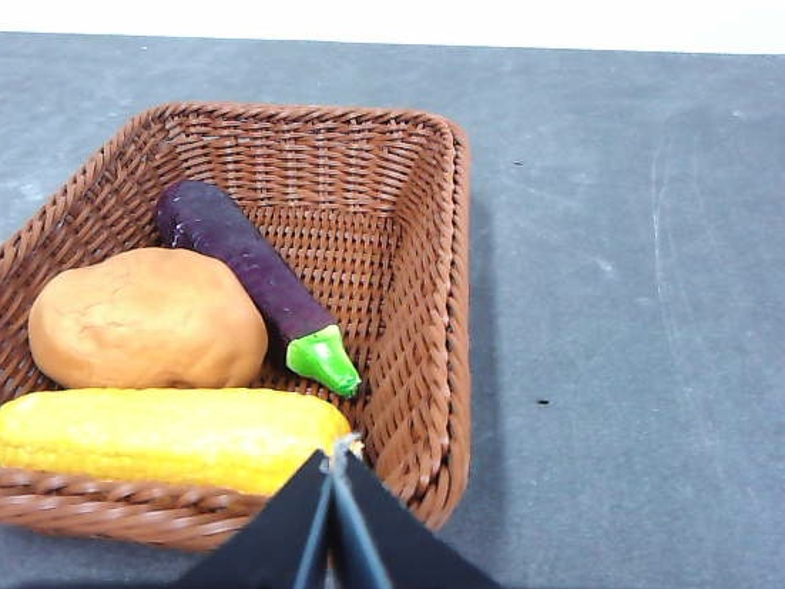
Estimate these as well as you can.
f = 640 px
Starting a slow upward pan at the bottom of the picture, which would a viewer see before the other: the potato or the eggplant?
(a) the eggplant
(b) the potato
b
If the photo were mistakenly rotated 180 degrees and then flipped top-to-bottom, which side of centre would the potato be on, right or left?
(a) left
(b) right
b
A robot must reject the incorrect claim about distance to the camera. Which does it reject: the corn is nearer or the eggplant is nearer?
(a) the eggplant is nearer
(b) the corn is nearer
a
